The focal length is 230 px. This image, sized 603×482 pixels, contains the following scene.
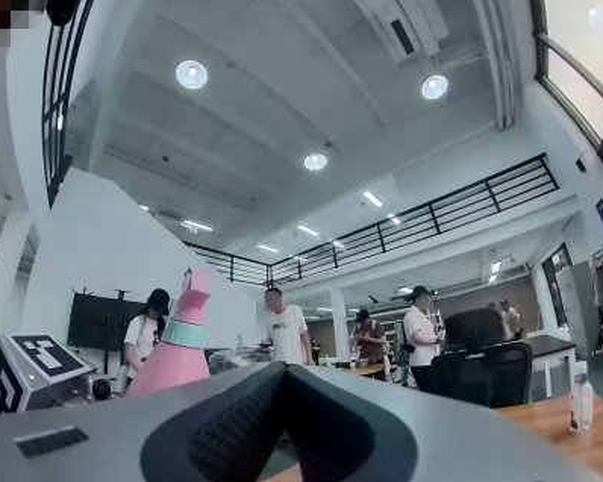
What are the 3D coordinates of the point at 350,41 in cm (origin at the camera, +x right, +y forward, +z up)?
(79.6, 291.7, 311.0)

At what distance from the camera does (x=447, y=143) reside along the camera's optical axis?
396.7 cm

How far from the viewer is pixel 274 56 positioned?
3.077 meters

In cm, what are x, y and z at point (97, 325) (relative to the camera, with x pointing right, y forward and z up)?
(-243.3, 206.0, -99.4)

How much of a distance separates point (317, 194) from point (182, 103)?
3.446 m

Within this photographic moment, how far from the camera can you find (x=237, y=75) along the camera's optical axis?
3230 millimetres

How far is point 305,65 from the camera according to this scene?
3263 mm

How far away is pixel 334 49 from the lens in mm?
3002

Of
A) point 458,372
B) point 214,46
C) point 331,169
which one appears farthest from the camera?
point 331,169

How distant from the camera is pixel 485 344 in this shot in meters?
0.837

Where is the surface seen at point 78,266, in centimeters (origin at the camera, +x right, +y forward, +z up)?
(-280.2, 214.1, -29.0)

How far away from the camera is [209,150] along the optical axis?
4.429m

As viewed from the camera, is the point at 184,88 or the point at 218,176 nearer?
the point at 184,88

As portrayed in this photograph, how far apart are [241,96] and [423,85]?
10.293 feet

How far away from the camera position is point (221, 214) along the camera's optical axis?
6224 mm

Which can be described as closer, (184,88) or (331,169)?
(184,88)

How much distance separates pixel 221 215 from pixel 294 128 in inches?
128.90

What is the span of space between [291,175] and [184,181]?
2578 mm

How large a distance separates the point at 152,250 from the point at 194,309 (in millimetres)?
3549

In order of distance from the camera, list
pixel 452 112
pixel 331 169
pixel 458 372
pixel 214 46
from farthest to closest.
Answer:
pixel 331 169 > pixel 452 112 > pixel 214 46 > pixel 458 372

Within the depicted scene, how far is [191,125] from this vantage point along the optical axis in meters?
3.839

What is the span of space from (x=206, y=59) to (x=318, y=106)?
82.65 inches

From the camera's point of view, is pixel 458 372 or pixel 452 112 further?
pixel 452 112
